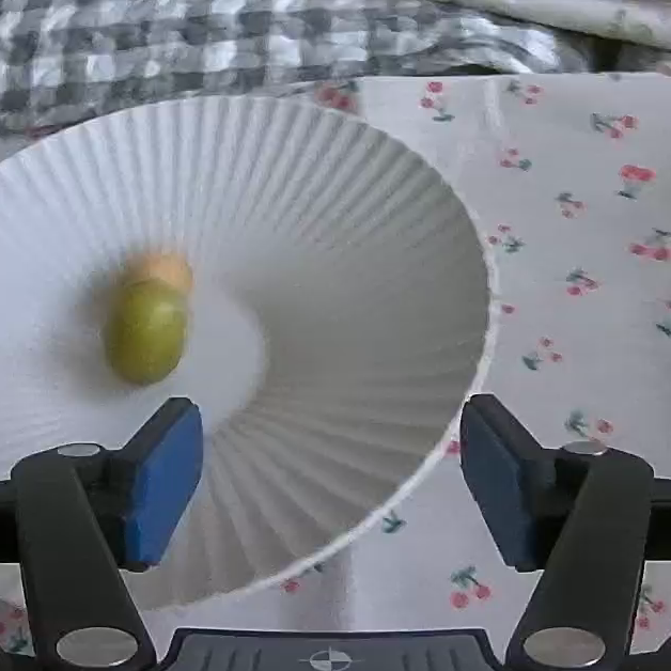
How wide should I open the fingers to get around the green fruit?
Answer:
I'd put it at 26 millimetres.
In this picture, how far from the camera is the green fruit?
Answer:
Roughly 250 millimetres.
